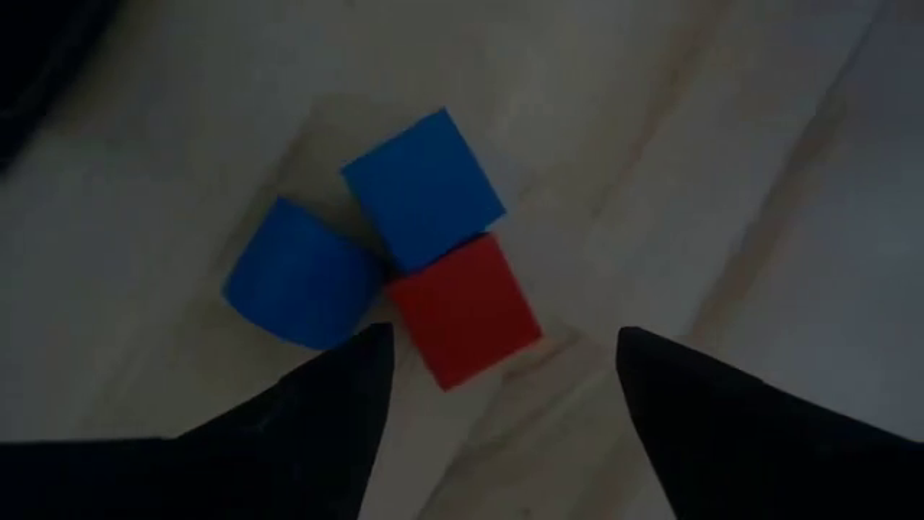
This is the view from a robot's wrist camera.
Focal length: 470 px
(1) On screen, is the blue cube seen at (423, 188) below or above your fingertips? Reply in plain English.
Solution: The blue cube seen at (423, 188) appears above the fingertips in the frame.
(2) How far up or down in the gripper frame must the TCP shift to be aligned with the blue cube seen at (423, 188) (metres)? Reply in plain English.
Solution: The up/down move of the end effector in its own frame that lines it up with the blue cube seen at (423, 188) is 0.032 metres up.
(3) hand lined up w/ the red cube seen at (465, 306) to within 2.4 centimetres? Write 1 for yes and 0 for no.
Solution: 1
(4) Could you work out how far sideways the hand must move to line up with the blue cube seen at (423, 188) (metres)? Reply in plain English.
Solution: Centering the tool tip on the blue cube seen at (423, 188) calls for a sideways translation of 0.022 metres left.
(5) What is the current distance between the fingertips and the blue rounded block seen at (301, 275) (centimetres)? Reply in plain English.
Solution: From the fingertips, the distance to the blue rounded block seen at (301, 275) comes to 5.8 centimetres.
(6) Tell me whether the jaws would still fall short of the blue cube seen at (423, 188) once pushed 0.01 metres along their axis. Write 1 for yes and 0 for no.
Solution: 1
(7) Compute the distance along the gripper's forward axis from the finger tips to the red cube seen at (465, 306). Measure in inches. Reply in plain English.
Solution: In the gripper's forward direction, the gap from the tips to the red cube seen at (465, 306) measures 0.6 inches.
